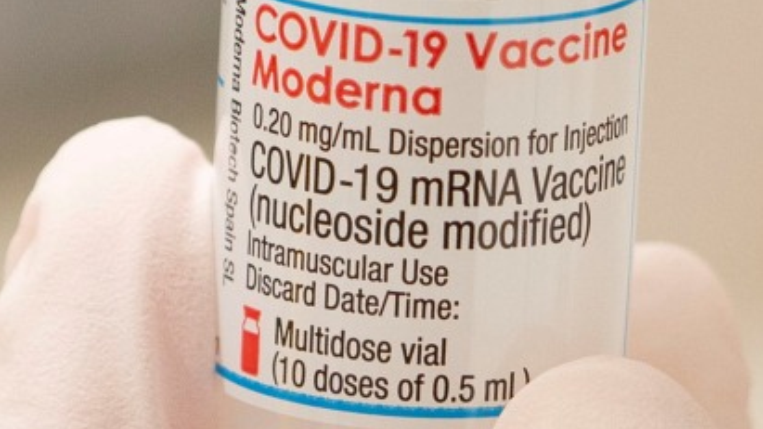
the glass vial at (427, 49) camera range (centimetres) = 19.1
range the glass vial at (427, 49) to the vial label at (418, 194) (centimetres) = 0.8
